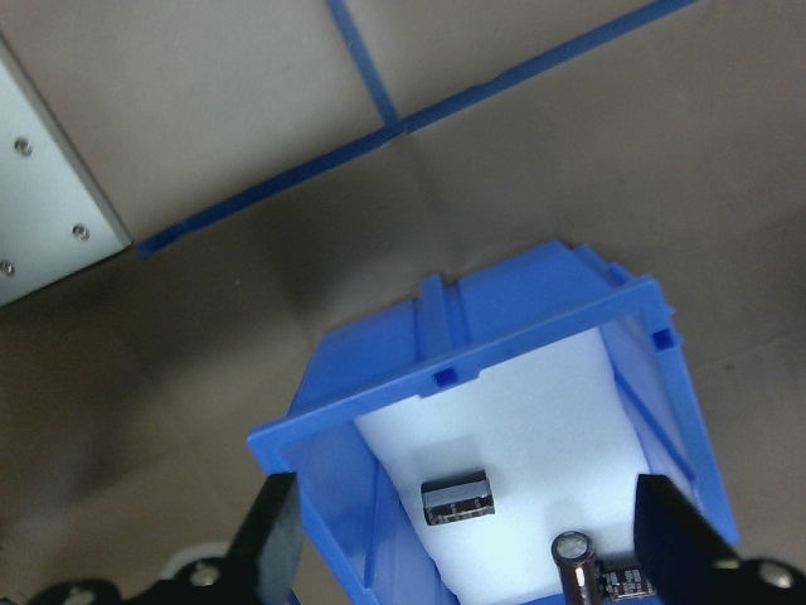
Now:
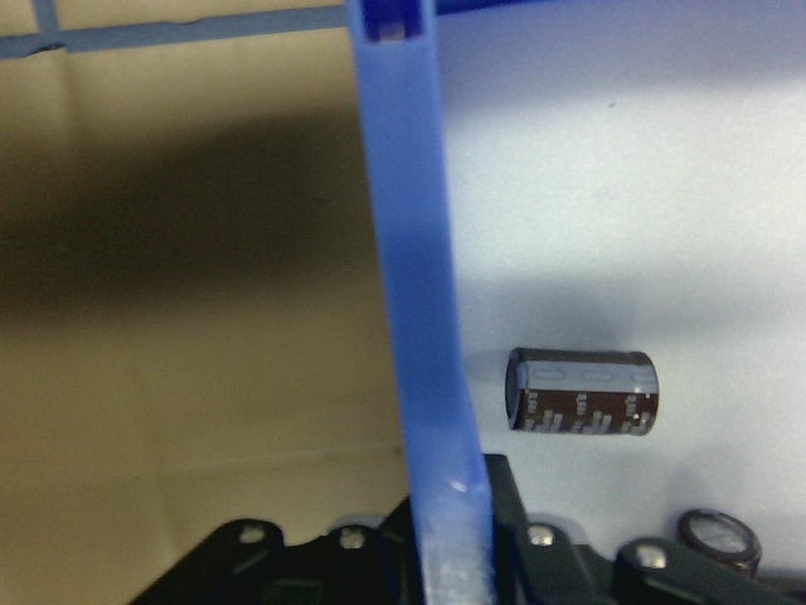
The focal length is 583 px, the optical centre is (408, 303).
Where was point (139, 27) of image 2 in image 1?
[459, 93]
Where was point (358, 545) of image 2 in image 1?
on the gripper
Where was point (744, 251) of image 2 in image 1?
out of view
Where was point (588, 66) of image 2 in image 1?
out of view
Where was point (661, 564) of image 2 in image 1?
on the gripper
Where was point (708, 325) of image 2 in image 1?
out of view
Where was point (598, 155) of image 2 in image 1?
out of view
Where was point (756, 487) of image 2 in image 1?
out of view
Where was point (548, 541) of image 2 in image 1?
on the gripper
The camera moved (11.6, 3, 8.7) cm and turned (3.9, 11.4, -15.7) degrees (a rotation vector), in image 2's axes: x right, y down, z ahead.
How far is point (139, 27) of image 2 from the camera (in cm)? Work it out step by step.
Same point in image 1: (459, 93)
Lens distortion: small
Corrected for the turn = (459, 93) rotated by (-3.9, -11.4, 15.7) degrees = (392, 143)
Parallax in x = 392 − 139 = 253 px
Pixels from centre = 392 − 408 = -16 px
Depth = (focal length × move right − pixels from centre × move ahead) / parallax = (583 × 11.6 − (-16) × 8.7) / 253 = (6762.8 − (-139.2)) / 253 = 6902 / 253 = 27.3 cm
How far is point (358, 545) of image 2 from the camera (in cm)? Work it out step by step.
Same point in image 1: it moves with the camera, so can't triangulate
Estimated depth ≈ 11.1 cm
